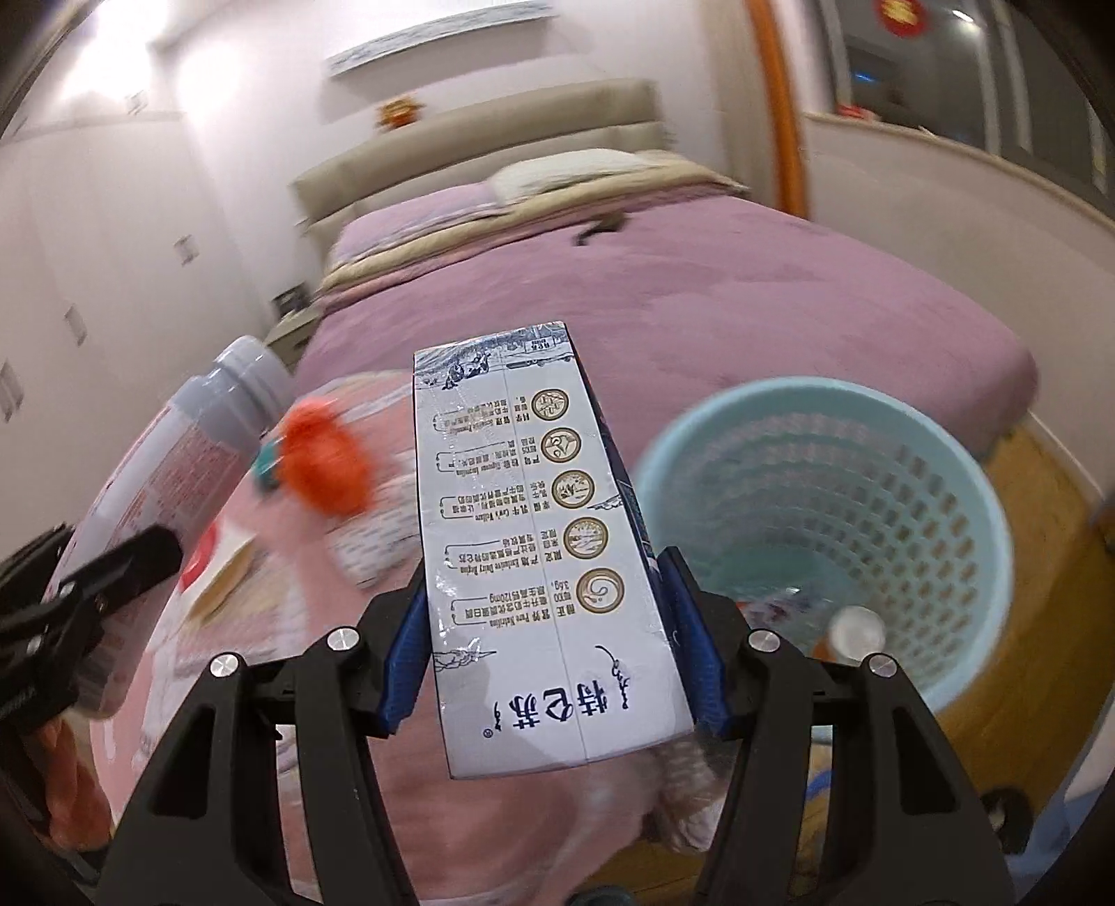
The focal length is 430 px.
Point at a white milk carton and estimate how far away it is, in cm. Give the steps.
Pixel: (530, 544)
Opposite edges: (427, 574), (643, 527)
Size in the image = √((643 - 427)² + (574 - 527)²) = 221 px
Physical size ≈ 5.5 cm
Depth = focal length × physical size / size in the image = 430 × 5.5 / 221 = 10.7 cm
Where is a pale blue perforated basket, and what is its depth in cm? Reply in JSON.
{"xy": [906, 488], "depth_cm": 26.4}
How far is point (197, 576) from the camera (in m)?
0.242
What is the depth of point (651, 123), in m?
1.730
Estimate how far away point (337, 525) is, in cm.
27.1
